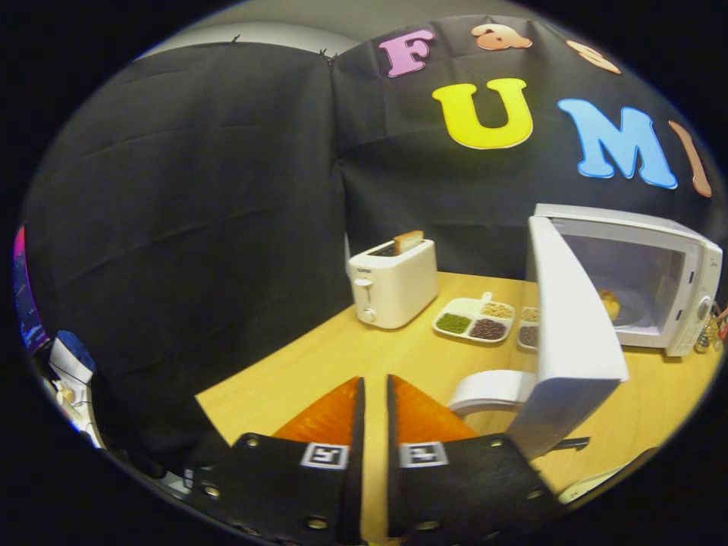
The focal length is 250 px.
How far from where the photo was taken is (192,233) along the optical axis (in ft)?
1.86

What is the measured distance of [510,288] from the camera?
582mm

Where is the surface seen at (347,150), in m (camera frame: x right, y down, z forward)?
(-0.068, -0.537, 0.843)

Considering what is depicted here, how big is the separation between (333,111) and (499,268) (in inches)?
35.86

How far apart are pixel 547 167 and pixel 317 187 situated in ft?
2.44

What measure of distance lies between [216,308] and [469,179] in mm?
865

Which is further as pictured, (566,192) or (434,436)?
(566,192)

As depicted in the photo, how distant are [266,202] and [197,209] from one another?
223 mm

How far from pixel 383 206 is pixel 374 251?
0.41 meters

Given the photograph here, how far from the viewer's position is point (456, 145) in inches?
24.69

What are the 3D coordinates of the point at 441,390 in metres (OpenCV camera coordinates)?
(0.107, 0.188, 0.299)

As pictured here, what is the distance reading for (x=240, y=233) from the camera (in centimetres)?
67.0

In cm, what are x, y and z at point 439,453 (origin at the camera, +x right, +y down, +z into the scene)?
(2.4, 6.9, 5.9)

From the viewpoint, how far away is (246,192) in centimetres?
65.9

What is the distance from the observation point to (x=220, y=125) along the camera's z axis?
0.54 metres

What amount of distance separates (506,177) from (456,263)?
354 millimetres

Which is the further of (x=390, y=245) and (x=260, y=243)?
(x=260, y=243)

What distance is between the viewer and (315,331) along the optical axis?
1.764ft

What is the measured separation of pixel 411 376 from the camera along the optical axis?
342 mm

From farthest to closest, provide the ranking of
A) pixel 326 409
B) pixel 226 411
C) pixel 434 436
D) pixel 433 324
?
pixel 433 324 > pixel 226 411 > pixel 326 409 > pixel 434 436

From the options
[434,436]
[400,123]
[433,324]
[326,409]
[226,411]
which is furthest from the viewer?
[400,123]

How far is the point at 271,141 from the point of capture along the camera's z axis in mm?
672

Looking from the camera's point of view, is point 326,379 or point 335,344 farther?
point 335,344
